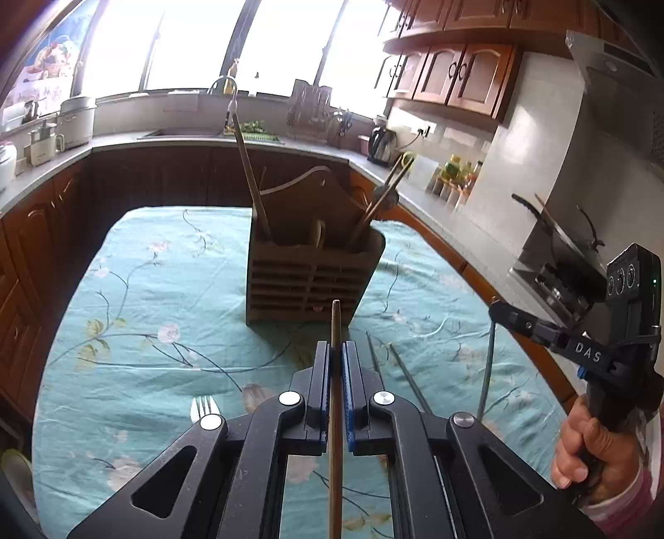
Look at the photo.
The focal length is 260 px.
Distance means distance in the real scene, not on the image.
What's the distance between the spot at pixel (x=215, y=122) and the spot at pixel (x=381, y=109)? 122 cm
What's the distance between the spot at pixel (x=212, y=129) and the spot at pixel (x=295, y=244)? 159 cm
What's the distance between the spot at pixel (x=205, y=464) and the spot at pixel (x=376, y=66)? 225 cm
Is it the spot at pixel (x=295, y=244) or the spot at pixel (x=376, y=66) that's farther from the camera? The spot at pixel (x=376, y=66)
